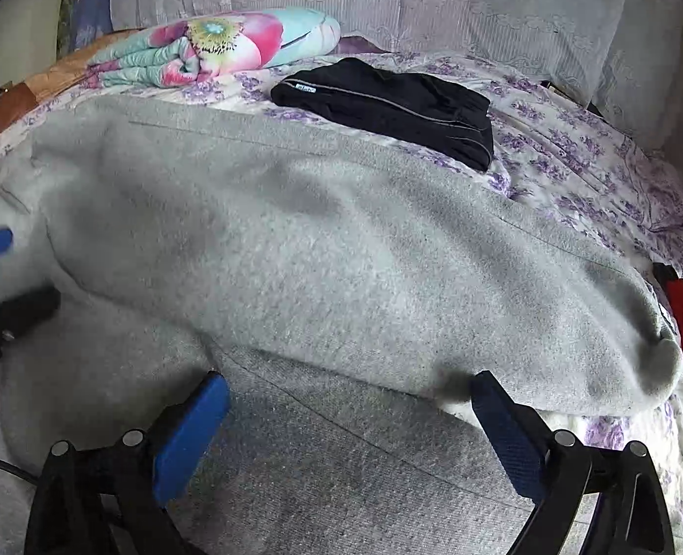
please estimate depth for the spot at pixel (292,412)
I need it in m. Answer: Its depth is about 0.093m.
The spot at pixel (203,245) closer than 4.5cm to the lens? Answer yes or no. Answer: no
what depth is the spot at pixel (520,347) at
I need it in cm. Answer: Roughly 13.0cm from the viewpoint.
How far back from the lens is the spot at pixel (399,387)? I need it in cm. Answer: 10.2cm or so.
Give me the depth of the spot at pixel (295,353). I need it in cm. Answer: It's roughly 9.7cm from the lens.
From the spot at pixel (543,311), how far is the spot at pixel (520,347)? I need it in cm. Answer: They're about 3.2cm apart.
